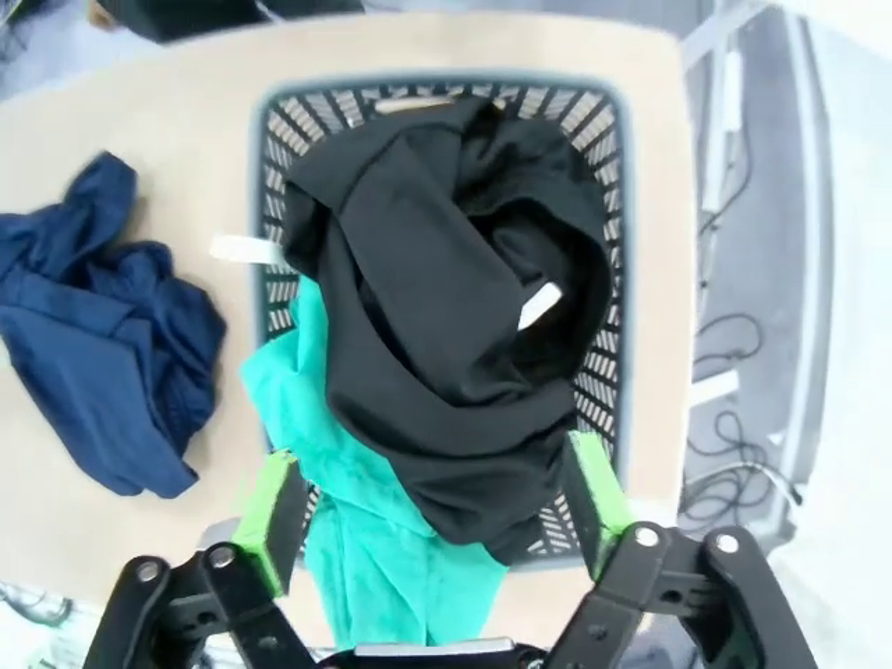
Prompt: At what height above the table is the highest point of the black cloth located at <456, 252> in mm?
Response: 199

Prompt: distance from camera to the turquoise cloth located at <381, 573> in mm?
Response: 268

